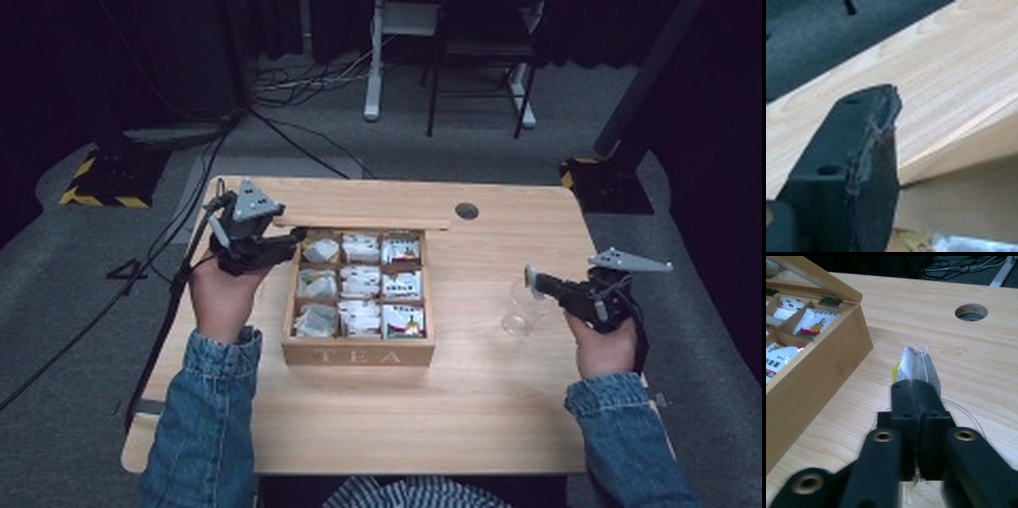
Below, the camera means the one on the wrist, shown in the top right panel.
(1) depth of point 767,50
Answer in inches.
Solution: 67.1 inches.
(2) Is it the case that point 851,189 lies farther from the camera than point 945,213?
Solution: Nope.
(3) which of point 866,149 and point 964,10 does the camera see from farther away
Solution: Point 964,10.
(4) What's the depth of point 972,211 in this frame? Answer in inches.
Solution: 3.7 inches.
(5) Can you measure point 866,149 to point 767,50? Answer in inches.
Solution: 65.8 inches.
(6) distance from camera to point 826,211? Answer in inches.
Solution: 3.2 inches.
